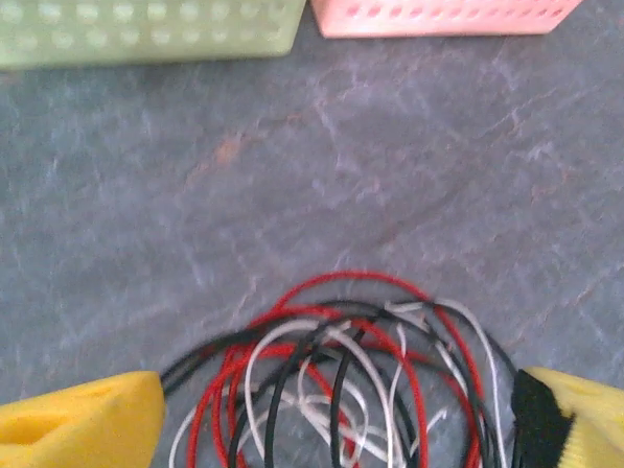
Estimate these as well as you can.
From the wrist camera, does the green basket at (52, 25) show up left or right of the gripper?
Answer: left
How big is the gap between the gripper tips and the pink basket at (349, 12)? Roughly is fine. Don't use digits.
Answer: two hundred twenty-eight millimetres
Teleop question: on the wrist feed, do I drive up or down to aim at the green basket at (52, 25)?
Answer: up
What forward distance along the tool axis separates the fingertips from the green basket at (52, 25)? Roughly is fine. Don't use digits.
Answer: one hundred thirty-seven millimetres
